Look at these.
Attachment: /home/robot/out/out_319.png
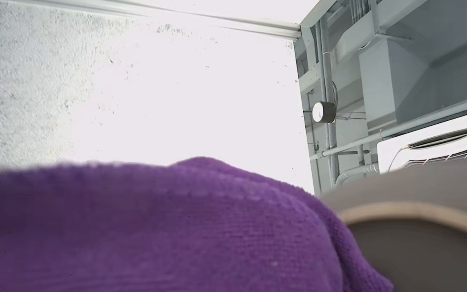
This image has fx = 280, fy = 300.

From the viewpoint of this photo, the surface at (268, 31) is 741 millimetres away.
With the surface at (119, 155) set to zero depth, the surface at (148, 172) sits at -580 millimetres.
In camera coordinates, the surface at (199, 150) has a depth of 678 millimetres.
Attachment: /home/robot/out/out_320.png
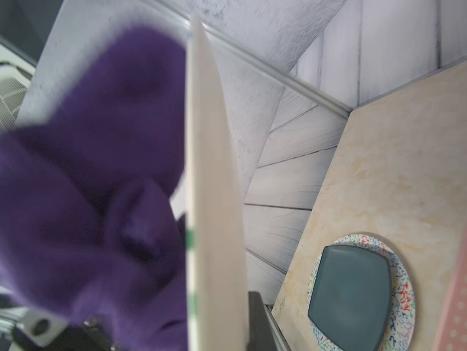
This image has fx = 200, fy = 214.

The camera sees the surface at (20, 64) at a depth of 1352 millimetres.
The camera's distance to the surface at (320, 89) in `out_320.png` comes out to 671 millimetres.
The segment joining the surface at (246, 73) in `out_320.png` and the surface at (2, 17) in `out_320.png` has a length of 2364 millimetres.
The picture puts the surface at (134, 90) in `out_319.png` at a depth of 668 millimetres.
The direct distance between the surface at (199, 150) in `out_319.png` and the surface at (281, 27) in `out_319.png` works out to 360 millimetres.
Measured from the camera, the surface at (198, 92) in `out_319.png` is 695 millimetres away.
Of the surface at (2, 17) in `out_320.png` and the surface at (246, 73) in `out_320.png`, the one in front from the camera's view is the surface at (246, 73) in `out_320.png`.
